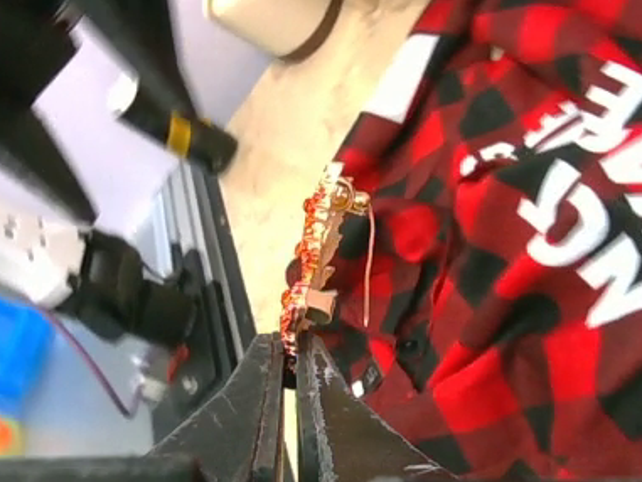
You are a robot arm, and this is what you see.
How far into the scene is point column 44, row 189, counting from the camera? A rough figure will do. Answer in a sentence.
I'd estimate 11 inches.
distance camera point column 548, row 260
A rough figure will do. Tell me briefly.
Maybe 11 inches.
What's the additional depth of point column 105, row 81 compared with point column 435, row 425? A rough figure will do. Tell me briefly.
By about 18 inches.
does point column 358, row 61 exceed 20 inches in distance from the camera
Yes
Tell me how far into the scene point column 422, row 322 sits, measured from the camera. A rough figure will do. Answer in a sentence.
I'd say 17 inches.
Give the depth of point column 157, row 440 relative to the camera. A rough figure will do. Answer in a sentence.
I'd say 25 inches.
